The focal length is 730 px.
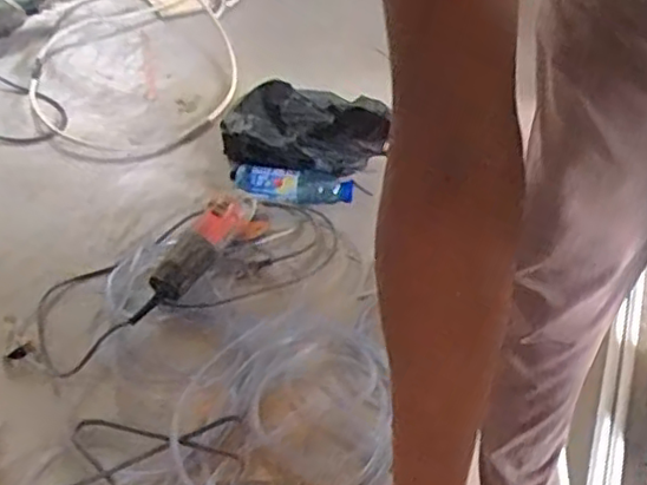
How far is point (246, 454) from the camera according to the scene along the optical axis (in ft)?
3.209

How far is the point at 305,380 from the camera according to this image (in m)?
1.070

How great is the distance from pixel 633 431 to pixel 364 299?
46.1 centimetres

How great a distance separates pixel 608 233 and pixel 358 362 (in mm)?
581

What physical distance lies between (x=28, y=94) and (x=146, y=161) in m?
0.358

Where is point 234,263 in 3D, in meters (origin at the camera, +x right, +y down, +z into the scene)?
(-0.143, 0.037, 1.244)

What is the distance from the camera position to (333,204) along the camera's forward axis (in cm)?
136.0

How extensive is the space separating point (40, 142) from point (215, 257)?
1.867ft

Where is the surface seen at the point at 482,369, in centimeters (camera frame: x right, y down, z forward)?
(9.5, 7.6, 42.0)

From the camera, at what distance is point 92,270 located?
1268 millimetres

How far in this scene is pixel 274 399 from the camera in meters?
1.049

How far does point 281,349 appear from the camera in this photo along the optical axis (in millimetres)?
1117

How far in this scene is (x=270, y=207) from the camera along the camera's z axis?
133.6 centimetres

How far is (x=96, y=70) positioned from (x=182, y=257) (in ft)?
2.479

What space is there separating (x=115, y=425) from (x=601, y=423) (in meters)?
0.683

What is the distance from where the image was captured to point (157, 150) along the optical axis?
1.556 meters

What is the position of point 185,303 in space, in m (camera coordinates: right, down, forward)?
(-0.210, 0.098, 1.175)

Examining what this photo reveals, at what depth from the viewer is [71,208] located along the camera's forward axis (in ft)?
4.617
